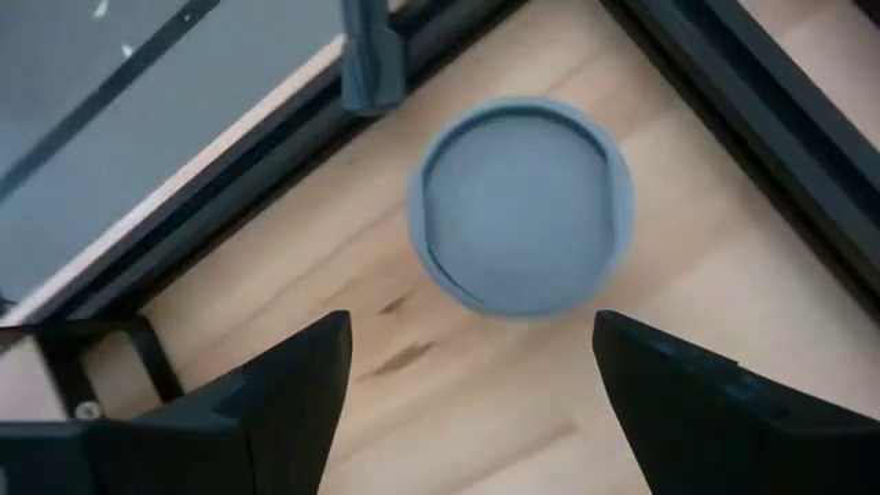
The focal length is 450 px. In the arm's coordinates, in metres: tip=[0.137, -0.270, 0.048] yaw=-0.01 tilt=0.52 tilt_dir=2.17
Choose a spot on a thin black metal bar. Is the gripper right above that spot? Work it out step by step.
Thin black metal bar: at (799, 149)
Spot straight below the gripper: (515, 309)
Offset right in the picture ~ 0.089 m
Offset up in the picture ~ 0.052 m
Picture right, in the arm's axes = (cos(yaw), sin(yaw)) = (cos(-0.01), sin(-0.01)) = (1.000, -0.010)
Picture up, in the arm's axes = (-sin(yaw), cos(yaw)) = (0.010, 1.000)
Move = offset right * picture right + offset up * picture up = 0.089 * (1.000, -0.010) + 0.052 * (0.010, 1.000) = (0.090, 0.051) m
Target = tip + move = (0.137, -0.270) + (0.090, 0.051) = (0.227, -0.219) m
Distance to move = sqrt(0.090**2 + 0.051**2) = 0.103 m
Lined up (within 0.02 m)? 0.103 >= 0.02, so no
